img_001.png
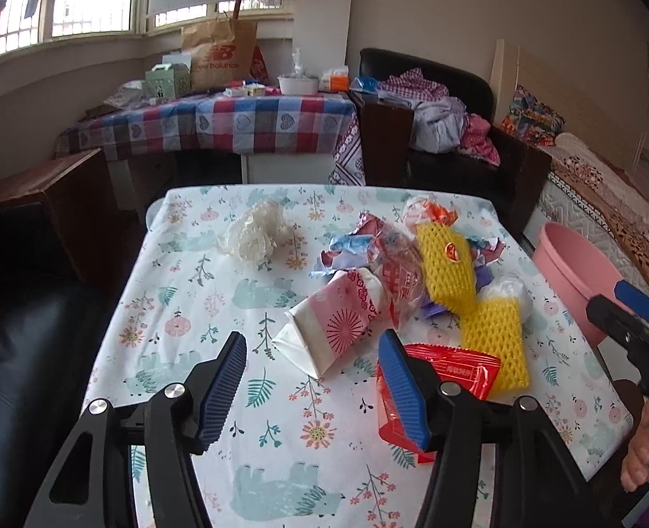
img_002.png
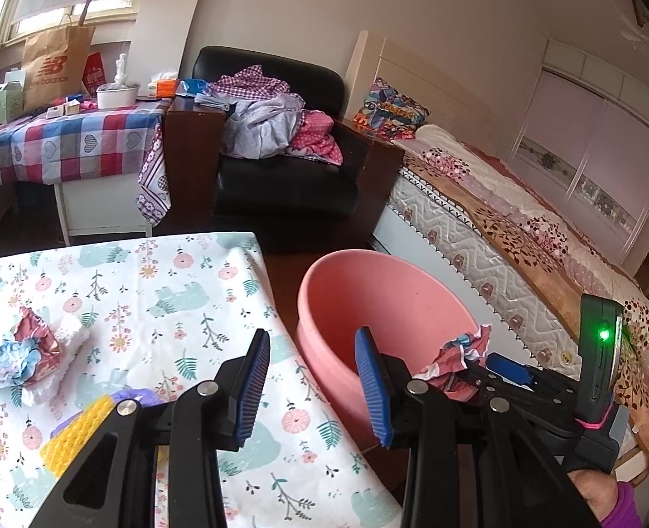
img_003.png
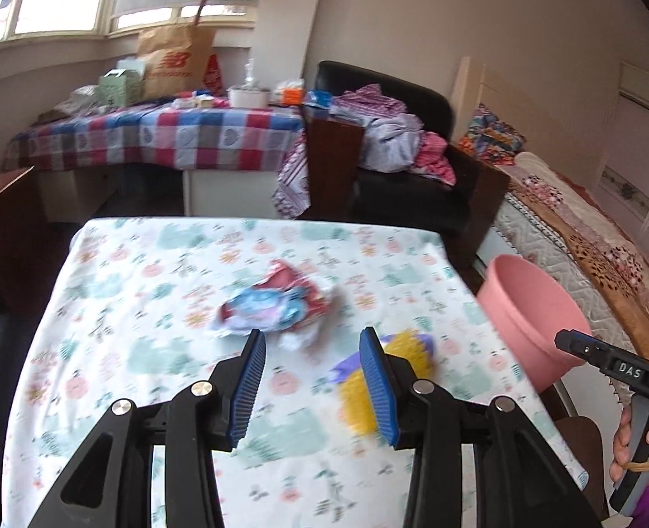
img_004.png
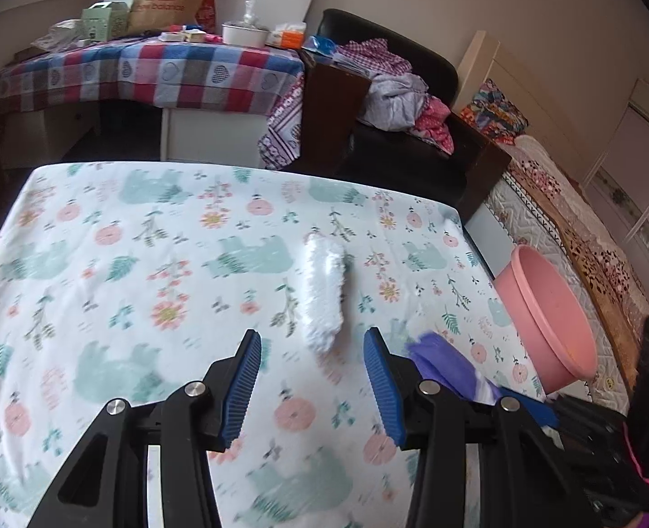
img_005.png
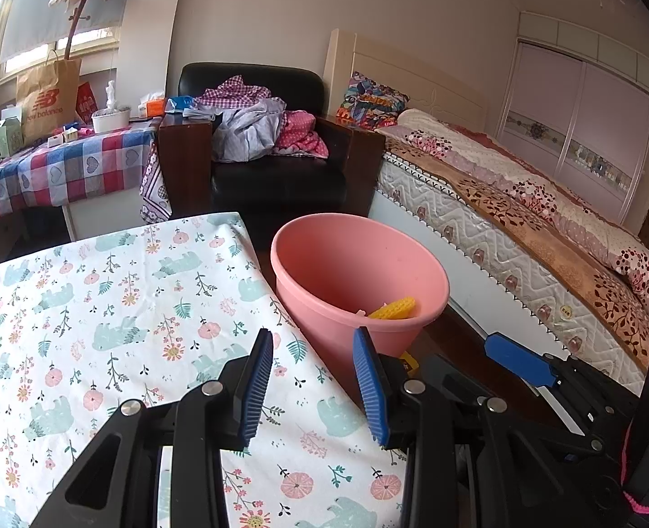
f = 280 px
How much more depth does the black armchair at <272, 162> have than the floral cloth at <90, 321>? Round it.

85 centimetres

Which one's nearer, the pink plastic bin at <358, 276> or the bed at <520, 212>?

the pink plastic bin

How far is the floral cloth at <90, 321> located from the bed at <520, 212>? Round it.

117 centimetres

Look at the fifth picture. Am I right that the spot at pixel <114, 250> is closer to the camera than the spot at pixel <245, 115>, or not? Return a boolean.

true

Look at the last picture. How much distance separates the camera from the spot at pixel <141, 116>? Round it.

96 centimetres

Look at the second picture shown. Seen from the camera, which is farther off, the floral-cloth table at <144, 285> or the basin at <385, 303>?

the basin

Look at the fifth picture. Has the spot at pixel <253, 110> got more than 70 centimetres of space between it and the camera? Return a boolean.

true

